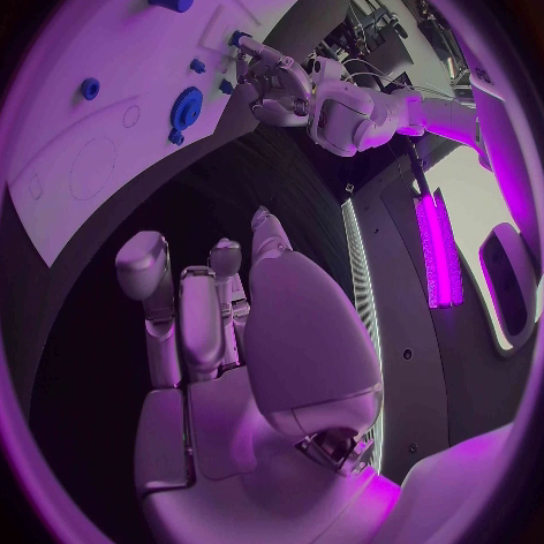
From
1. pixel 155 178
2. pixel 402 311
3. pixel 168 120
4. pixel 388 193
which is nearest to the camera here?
pixel 168 120

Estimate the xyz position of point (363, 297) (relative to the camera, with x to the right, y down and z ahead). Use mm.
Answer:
(920, 206, 1400)

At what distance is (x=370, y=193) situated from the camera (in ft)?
6.424

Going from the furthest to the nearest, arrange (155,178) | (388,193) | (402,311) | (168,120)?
1. (388,193)
2. (402,311)
3. (155,178)
4. (168,120)

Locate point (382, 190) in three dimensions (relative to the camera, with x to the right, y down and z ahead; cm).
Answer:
(158.0, -92.9, 179.7)

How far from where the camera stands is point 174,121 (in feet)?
0.525

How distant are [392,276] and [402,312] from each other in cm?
33.2

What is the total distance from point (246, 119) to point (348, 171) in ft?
7.374

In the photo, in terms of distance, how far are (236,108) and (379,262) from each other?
5.542 feet

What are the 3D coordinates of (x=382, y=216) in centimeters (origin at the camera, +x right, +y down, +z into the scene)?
(139.6, -56.6, 164.3)

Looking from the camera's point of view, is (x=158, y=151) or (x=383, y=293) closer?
(x=158, y=151)

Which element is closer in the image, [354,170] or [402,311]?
[402,311]

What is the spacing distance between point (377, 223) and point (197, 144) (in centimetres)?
203.7

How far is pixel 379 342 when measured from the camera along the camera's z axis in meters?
1.109

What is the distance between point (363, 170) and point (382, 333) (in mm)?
2024

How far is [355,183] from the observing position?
215.5 centimetres

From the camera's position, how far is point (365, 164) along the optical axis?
2.001 m

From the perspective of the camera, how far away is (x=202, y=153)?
1.223 ft

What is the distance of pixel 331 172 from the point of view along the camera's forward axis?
2163mm

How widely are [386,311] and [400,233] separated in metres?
0.741

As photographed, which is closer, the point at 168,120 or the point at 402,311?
the point at 168,120

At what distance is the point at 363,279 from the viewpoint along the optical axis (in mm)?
1500

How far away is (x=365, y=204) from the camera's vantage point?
1.946 meters
